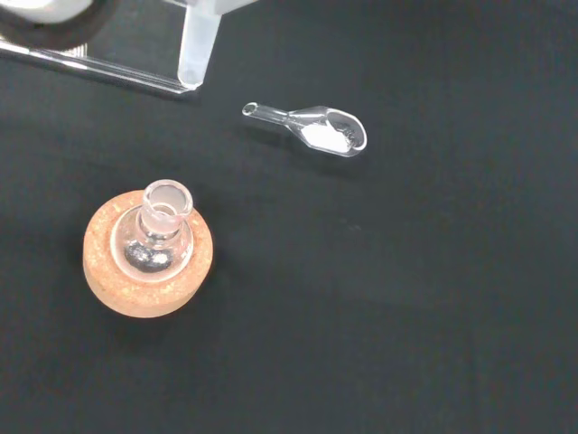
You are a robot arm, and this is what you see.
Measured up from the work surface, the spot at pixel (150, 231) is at 64 mm.
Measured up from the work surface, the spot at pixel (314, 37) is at 0 mm.
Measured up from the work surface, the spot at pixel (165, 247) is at 47 mm.
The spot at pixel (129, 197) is 31 mm above the work surface.
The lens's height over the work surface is 360 mm.
